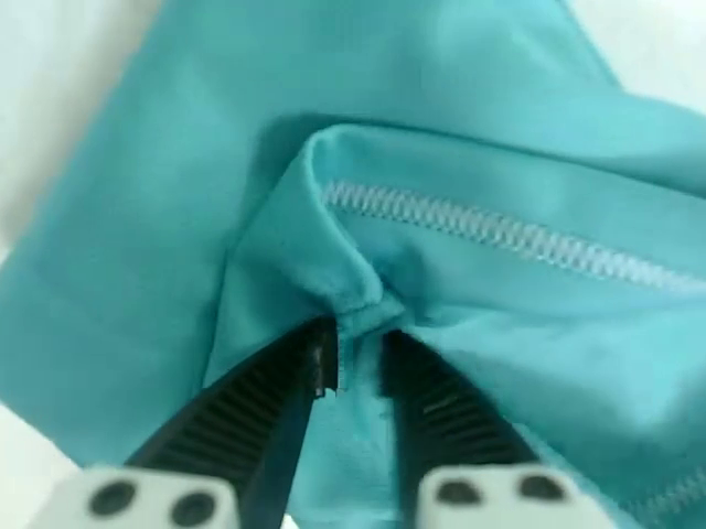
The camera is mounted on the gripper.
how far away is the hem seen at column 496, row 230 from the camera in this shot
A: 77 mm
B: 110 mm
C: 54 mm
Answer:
B
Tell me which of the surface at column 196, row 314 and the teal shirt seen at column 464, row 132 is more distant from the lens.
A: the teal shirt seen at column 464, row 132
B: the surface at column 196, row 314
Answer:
B
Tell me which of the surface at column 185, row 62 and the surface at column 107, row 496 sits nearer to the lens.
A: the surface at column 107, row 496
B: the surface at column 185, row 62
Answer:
A
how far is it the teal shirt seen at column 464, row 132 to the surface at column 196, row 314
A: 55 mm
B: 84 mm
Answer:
B
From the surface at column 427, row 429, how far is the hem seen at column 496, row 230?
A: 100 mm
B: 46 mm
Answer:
B
